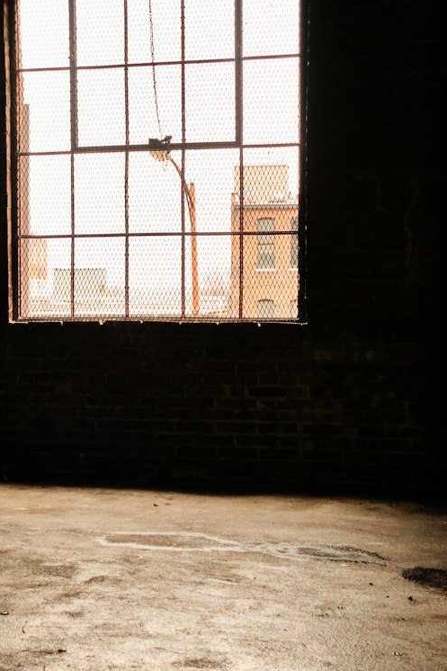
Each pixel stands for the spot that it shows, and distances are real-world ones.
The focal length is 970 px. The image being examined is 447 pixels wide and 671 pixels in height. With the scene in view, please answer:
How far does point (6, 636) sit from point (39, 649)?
0.59 feet

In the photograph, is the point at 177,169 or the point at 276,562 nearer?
the point at 276,562

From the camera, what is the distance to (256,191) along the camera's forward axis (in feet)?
19.7

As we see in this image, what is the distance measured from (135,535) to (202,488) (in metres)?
1.28

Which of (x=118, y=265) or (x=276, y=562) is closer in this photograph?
(x=276, y=562)

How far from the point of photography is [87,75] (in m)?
6.17

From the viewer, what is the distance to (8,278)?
6.16 m

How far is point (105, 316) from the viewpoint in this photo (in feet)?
20.0

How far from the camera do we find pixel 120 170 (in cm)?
608

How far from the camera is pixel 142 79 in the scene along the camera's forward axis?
20.0 feet

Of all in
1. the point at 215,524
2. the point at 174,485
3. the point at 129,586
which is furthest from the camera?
the point at 174,485

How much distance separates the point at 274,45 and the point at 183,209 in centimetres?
109

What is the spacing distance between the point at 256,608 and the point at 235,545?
0.95 m

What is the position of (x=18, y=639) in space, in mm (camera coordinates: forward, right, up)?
(3004, -657, -976)

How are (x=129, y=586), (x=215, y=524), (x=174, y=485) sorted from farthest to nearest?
(x=174, y=485) → (x=215, y=524) → (x=129, y=586)

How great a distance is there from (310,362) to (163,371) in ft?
2.95

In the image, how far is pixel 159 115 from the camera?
6.08 meters

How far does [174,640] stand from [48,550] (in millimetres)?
1337

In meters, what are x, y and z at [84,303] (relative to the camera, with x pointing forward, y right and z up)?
(6.10, -0.87, 0.20)

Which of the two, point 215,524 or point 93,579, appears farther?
point 215,524

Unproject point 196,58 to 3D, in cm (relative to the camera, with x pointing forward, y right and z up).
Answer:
(605, -17, 164)

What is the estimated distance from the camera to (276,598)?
3.55 m

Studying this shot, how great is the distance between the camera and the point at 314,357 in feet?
19.2
